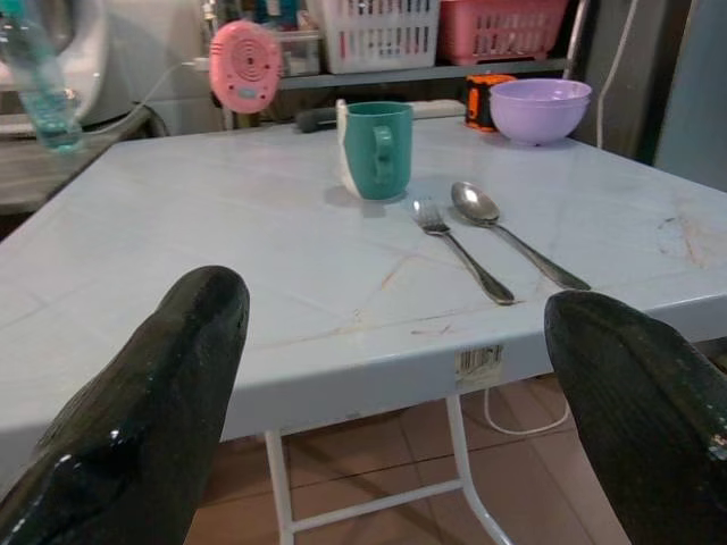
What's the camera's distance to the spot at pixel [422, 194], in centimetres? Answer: Somewhere near 52.0 centimetres.
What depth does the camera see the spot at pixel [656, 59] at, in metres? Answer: Around 0.830 metres.
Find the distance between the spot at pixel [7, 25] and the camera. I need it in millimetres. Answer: That's 704 millimetres.
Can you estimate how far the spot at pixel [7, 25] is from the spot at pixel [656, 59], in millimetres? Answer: approx 1084 millimetres
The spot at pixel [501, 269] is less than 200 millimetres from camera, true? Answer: No.
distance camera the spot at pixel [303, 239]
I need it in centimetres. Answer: It's roughly 43.3 centimetres from the lens.
